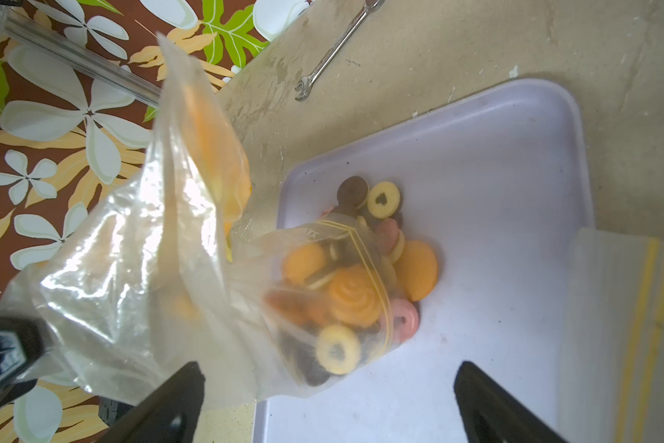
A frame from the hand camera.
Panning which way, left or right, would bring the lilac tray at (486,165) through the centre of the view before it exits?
Right
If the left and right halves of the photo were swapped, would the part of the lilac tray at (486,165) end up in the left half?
Yes
